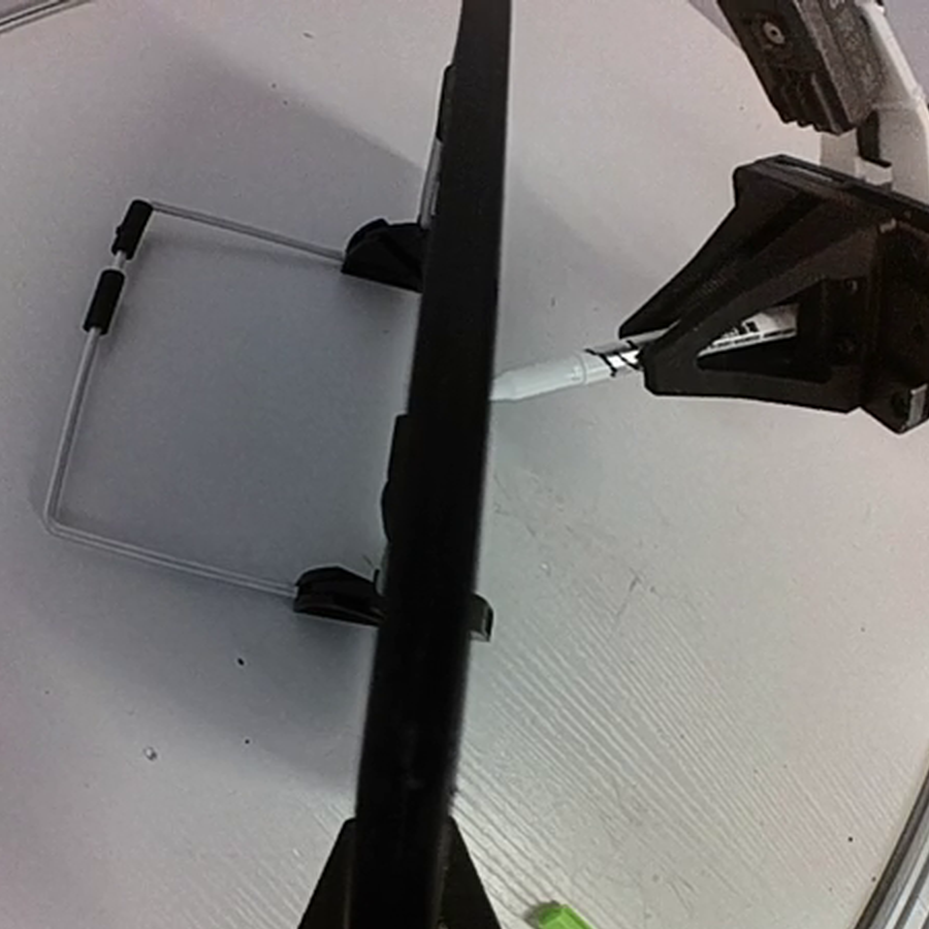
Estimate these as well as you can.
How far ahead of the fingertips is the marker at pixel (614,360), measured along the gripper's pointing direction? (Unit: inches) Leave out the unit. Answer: 4.9
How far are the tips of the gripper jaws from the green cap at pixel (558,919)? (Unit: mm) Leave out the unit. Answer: 196
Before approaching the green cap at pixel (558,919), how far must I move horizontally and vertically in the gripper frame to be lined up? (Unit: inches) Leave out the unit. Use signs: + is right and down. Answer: [2.3, 6.7]
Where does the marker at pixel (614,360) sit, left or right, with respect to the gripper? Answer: right
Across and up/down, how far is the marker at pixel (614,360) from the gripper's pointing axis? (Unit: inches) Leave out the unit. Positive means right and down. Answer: [2.3, -1.4]
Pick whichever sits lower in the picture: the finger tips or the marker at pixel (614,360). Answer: the finger tips
